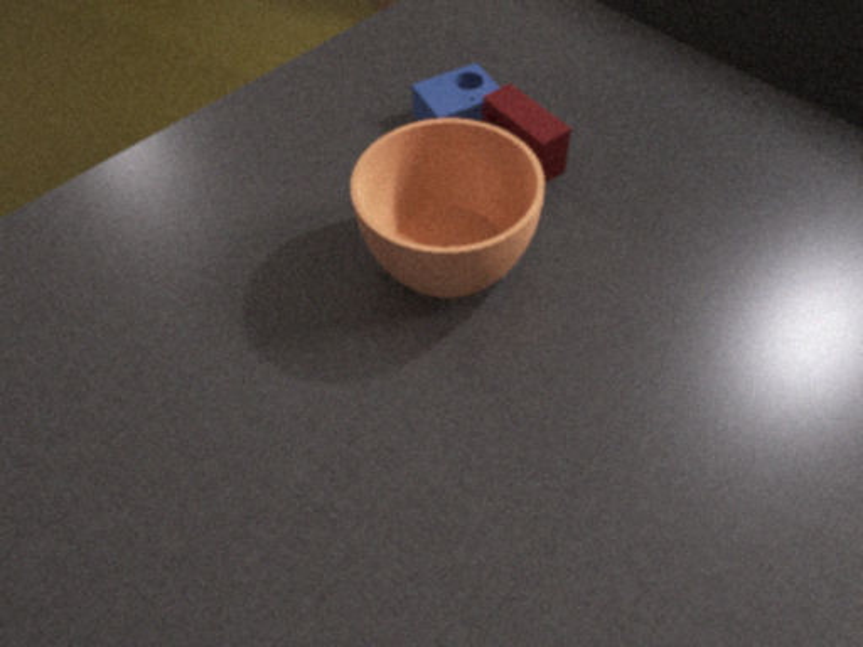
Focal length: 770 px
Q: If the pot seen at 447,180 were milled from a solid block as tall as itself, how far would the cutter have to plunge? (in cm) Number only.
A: 7.7
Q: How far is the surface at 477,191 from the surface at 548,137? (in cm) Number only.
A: 7.6
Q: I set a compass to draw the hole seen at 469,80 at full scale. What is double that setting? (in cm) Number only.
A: 2.8
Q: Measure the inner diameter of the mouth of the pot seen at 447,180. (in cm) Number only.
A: 14.0
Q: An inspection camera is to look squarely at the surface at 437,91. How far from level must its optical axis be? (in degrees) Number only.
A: 90
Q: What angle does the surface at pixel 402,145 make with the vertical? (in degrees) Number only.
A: 3
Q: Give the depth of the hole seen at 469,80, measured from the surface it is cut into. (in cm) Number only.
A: 1.5
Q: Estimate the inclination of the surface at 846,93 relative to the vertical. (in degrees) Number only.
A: 0
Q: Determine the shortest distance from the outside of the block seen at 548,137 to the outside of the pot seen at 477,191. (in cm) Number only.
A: 3.8
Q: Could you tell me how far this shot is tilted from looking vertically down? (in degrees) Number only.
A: 37
